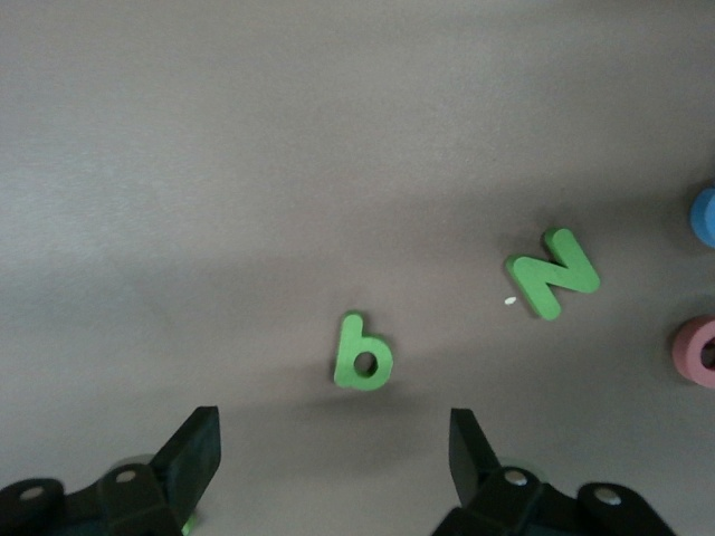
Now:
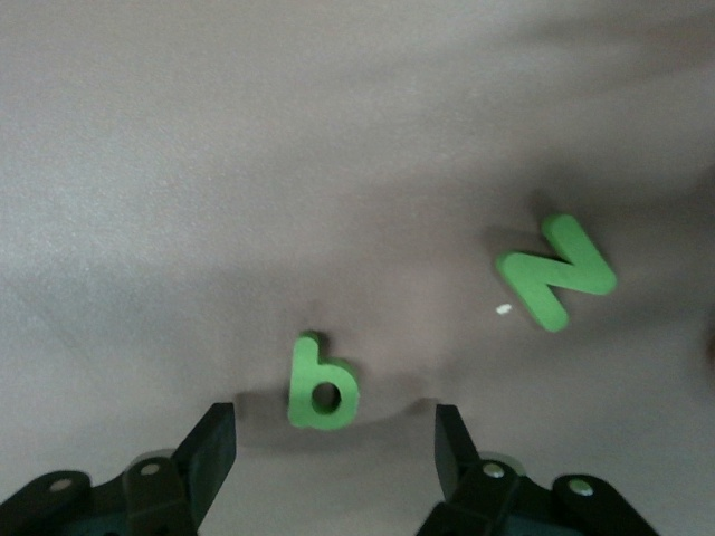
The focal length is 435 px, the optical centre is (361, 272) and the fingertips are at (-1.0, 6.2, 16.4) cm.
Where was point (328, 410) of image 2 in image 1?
[367, 374]
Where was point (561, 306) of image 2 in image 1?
[556, 300]
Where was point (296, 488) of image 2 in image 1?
[335, 437]
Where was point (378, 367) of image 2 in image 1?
[408, 342]
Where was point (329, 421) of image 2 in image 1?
[366, 383]
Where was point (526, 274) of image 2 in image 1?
[530, 273]
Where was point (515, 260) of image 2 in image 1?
[522, 262]
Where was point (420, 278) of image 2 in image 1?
[445, 272]
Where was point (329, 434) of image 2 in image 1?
[366, 394]
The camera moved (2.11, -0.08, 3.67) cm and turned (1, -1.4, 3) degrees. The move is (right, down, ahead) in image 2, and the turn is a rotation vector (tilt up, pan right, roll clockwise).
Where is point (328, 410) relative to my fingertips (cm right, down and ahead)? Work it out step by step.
Match in image 1: (367, 374)
Lens distortion: small
With the camera's turn undone = (367, 374) rotated by (-1, 1.4, -3) degrees = (383, 381)
Disparity in x = 383 − 328 = 55 px
Pixels from centre = 383 − 361 = 22 px
Depth = (focal length × move right − pixels from centre × move ahead) / disparity = (435 × 2.11 − 22 × 3.67) / 55 = (917.85 − 80.74) / 55 = 837.11 / 55 = 15.2 cm
Right of the camera = (x − centre x) × depth / focal length = (328 − 361) × 15.2 / 435 = -1.2 cm
Down from the camera = (y − centre y) × depth / focal length = (410 − 272) × 15.2 / 435 = 4.8 cm
From the fingertips = (right, down, depth) − fingertips = (-1.2, 4.8, 15.2) − (-1.0, 6.2, 16.4) = (-0.2, -1.4, -1.2) cm
Between the fingers? maybe
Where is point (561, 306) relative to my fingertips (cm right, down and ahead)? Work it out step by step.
Match in image 1: (556, 300)
Lens distortion: small
With the camera's turn undone = (556, 300) rotated by (-1, 1.4, -3) degrees = (571, 297)
Disparity in x = 571 − 561 = 10 px
Pixels from centre = 571 − 361 = 210 px
Depth = (focal length × move right − pixels from centre × move ahead) / disparity = (435 × 2.11 − 210 × 3.67) / 10 = (917.85 − 770.7) / 10 = 147.15 / 10 = 14.7 cm
Right of the camera = (x − centre x) × depth / focal length = (561 − 361) × 14.7 / 435 = 6.8 cm
Down from the camera = (y − centre y) × depth / focal length = (306 − 272) × 14.7 / 435 = 1.1 cm
From the fingertips = (right, down, depth) − fingertips = (6.8, 1.1, 14.7) − (-1.0, 6.2, 16.4) = (7.8, -5.1, -1.7) cm
Between the fingers? no
